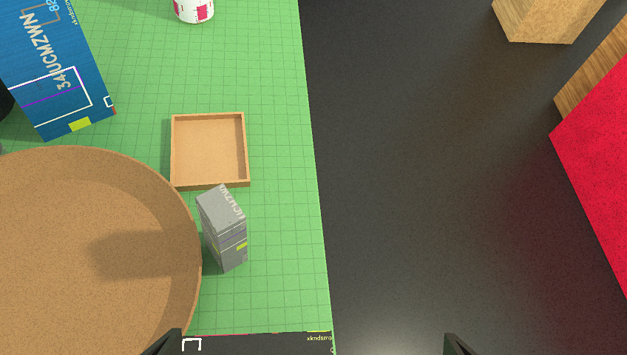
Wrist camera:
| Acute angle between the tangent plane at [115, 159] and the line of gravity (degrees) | 52 |
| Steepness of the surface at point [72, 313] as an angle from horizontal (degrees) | 0 |
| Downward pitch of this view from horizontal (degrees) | 57 |
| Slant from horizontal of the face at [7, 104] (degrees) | 90 |
